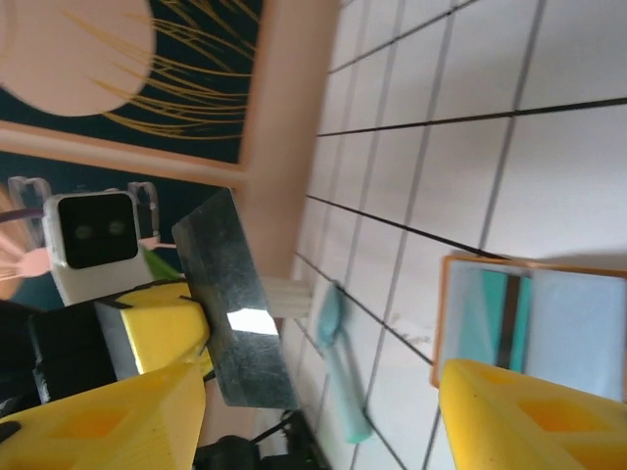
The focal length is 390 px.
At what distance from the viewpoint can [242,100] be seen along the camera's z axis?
66.0 cm

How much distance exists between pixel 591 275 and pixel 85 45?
69.0cm

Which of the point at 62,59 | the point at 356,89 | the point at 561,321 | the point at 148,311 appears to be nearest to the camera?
the point at 148,311

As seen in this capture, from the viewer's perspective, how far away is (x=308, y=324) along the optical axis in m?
0.585

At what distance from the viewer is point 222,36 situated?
2.073ft

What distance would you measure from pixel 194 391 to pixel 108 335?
125 millimetres

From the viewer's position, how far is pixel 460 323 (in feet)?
0.923

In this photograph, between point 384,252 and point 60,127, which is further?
point 60,127

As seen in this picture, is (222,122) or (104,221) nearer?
(104,221)

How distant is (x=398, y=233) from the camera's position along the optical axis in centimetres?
38.5

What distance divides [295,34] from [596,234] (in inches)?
23.80

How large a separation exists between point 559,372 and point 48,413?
22.4 cm

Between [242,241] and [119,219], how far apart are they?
0.400ft

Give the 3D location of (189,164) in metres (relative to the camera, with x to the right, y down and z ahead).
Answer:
(-0.210, -0.128, 0.656)

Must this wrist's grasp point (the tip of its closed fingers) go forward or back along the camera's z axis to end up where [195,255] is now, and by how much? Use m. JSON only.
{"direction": "forward", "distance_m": 0.074}

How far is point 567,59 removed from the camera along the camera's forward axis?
23.4 centimetres

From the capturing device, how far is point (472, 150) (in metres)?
0.302

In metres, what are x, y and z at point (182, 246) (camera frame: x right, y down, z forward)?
(-0.058, 0.003, 0.173)

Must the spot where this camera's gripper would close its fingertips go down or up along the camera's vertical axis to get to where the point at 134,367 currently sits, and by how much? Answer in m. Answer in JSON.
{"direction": "down", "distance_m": 0.023}

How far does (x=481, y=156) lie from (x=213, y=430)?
0.733 metres

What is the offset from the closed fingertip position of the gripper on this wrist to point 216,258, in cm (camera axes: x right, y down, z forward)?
(-4.1, -2.6, 6.3)

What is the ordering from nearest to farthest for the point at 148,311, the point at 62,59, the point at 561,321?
the point at 148,311
the point at 561,321
the point at 62,59

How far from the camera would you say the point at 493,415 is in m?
0.066

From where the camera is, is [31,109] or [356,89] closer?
[356,89]

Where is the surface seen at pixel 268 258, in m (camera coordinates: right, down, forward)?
(-0.083, 0.035, 0.727)

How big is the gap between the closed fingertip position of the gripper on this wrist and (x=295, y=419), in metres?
0.516

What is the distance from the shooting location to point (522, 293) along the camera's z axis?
9.18 inches
